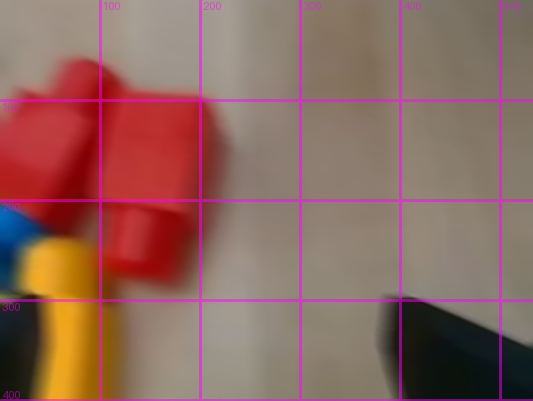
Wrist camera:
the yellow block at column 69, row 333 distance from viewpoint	177 mm
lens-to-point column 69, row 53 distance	241 mm
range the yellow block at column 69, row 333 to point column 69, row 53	117 mm
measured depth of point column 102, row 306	194 mm
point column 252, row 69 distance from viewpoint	229 mm
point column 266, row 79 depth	227 mm
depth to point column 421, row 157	213 mm
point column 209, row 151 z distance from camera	204 mm
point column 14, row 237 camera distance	194 mm
